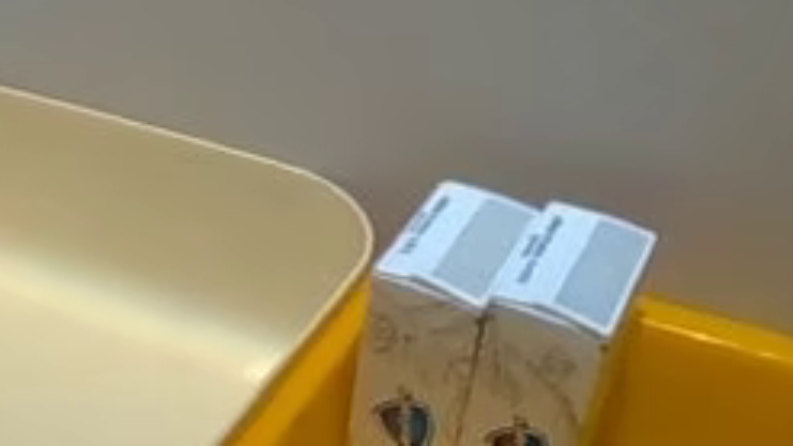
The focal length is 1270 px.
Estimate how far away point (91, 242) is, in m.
0.51
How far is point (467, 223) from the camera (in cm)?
38.4
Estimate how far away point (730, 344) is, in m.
0.40
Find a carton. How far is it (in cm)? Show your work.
Pixel: (560, 303)
Edge pixels: (476, 365), (599, 403)
Size in pixels = sqrt((599 - 476)^2 + (403 - 365)^2) = 129 px
Physical size ≈ 3.6 cm
Depth = focal length * physical size / size in pixels = 1270 * 3.6 / 129 = 35.4 cm
